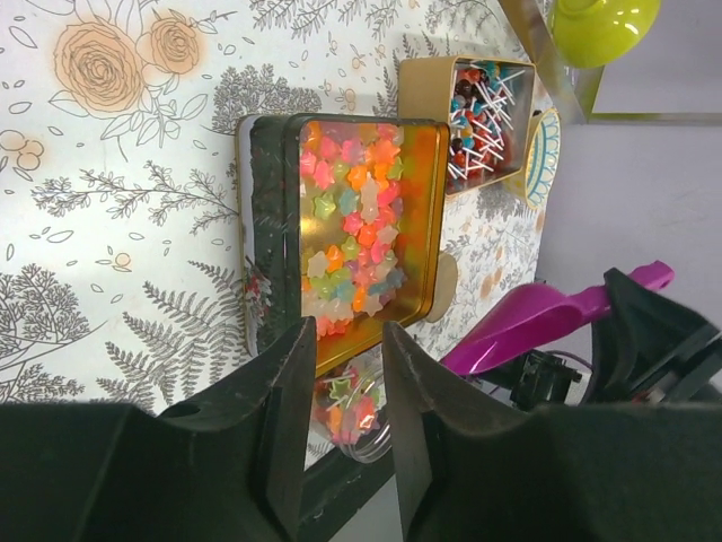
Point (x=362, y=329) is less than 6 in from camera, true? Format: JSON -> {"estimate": false}
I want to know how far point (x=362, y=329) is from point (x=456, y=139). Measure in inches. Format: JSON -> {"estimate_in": 8.8}
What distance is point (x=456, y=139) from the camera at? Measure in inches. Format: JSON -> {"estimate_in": 17.8}
